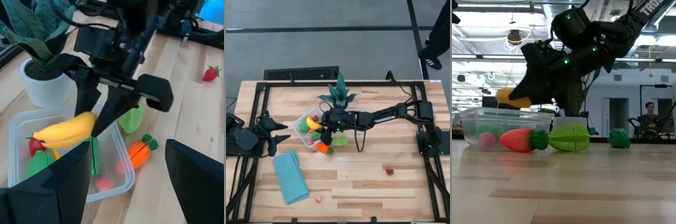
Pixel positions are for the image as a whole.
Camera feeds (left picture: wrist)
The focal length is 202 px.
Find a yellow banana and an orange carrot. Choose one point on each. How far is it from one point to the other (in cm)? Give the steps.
Yellow banana: at (65, 131), depth ≈ 25.0 cm
Orange carrot: at (137, 153), depth ≈ 34.6 cm
Offset in the image plane ≈ 11.3 cm
Depth offset = 34.6 - 25.0 = 9.6 cm
Distance = sqrt(offset in the image plane^2 + depth offset^2) = sqrt(11.3^2 + 9.6^2) = 14.8 cm
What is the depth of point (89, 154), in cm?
9.5
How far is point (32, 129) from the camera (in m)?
0.354
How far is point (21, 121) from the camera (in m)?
0.333
